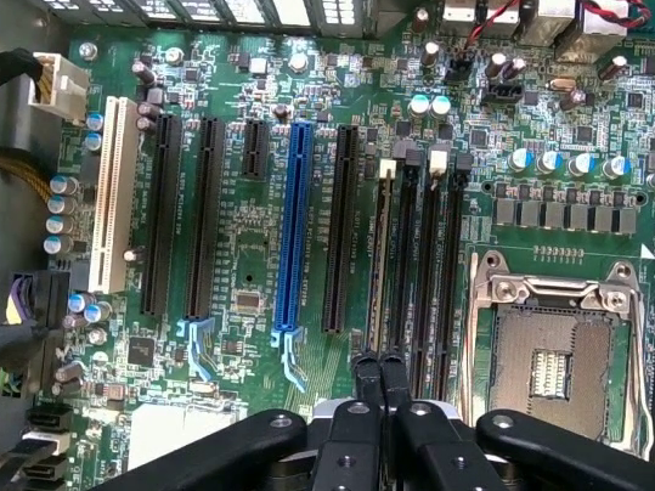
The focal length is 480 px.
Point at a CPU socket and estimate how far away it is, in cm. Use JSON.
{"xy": [548, 353], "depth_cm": 20.5}
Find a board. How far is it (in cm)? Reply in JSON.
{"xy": [244, 243], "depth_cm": 21.6}
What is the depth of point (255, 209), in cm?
21.7
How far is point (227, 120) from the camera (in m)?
0.219
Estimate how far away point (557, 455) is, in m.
0.090
